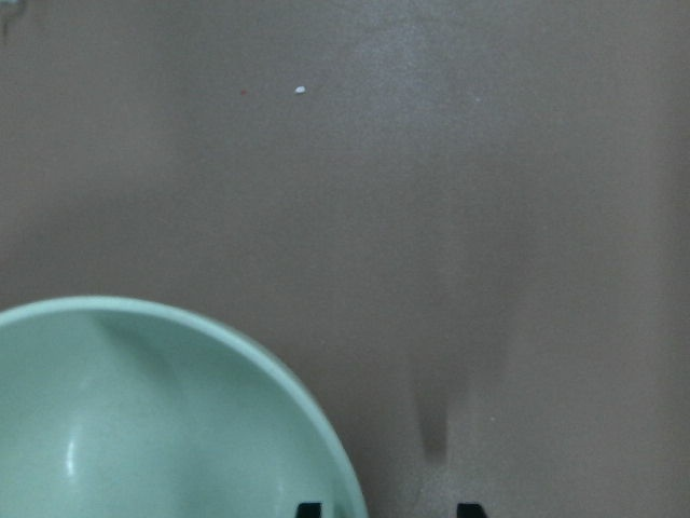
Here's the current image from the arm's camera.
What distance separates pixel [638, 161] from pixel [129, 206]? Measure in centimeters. 18.0 centimeters
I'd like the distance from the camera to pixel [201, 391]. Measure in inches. 6.9 inches
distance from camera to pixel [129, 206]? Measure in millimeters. 177 millimeters
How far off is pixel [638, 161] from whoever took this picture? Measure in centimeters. 17.5 centimeters
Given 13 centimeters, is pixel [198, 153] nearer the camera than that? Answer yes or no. no
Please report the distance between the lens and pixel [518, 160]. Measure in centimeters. 17.5 centimeters
